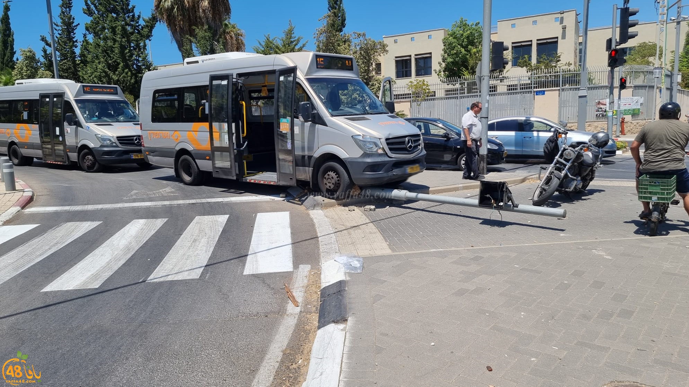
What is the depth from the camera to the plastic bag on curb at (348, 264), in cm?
604.7
